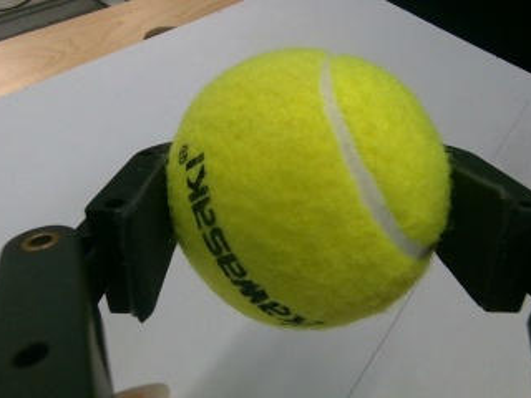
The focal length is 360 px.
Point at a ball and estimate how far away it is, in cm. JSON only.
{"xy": [307, 183], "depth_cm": 5.5}
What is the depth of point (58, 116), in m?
0.257
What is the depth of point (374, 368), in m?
0.185
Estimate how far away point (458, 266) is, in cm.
9.0
